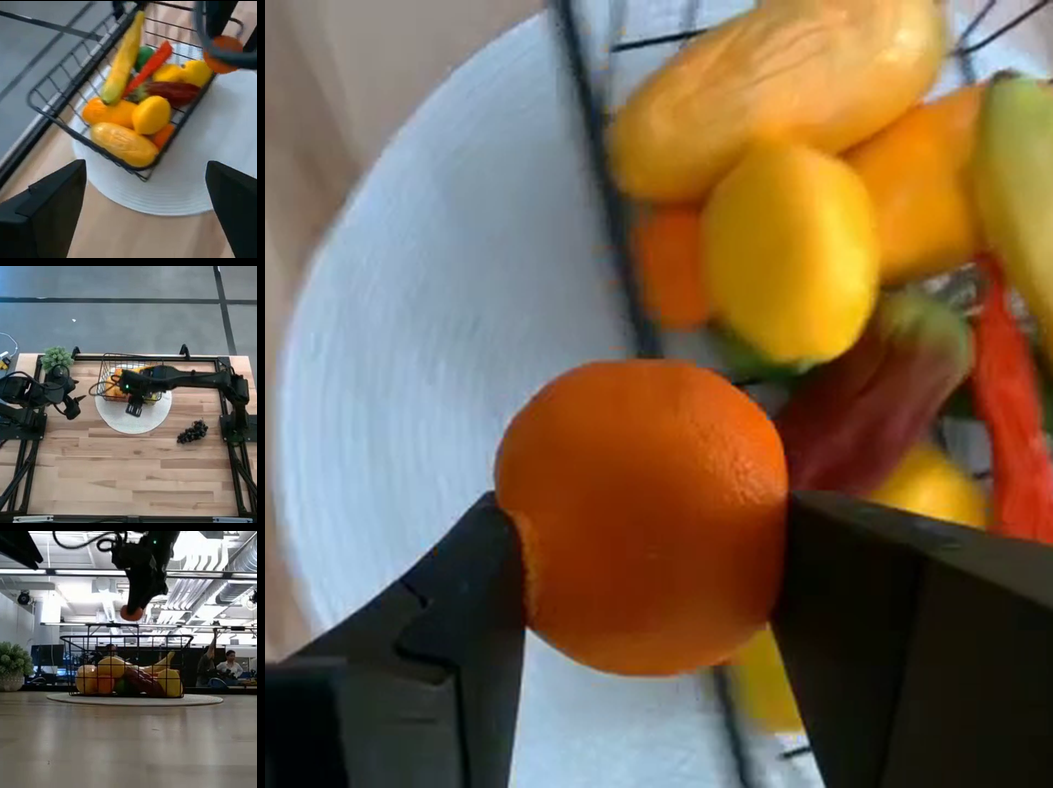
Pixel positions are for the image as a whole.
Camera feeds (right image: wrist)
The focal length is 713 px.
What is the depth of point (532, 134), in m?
0.279
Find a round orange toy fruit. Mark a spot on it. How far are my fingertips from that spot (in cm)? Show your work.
Where the fingertips would meet: at (639, 518), depth ≈ 10.9 cm
Round orange toy fruit: at (649, 515), depth ≈ 9.4 cm
Ahead = object depth − fingertip depth = 9.4 − 10.9 = -1.5 cm
Right of the fingertips ≈ 0.0 cm
Down from the fingertips ≈ -0.3 cm
Distance = √(ahead² + right² + down²) = √((-1.5)² + 0.0² + (-0.3)²) = 1.5 cm
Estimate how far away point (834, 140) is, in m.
0.228
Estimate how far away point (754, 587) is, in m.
0.095
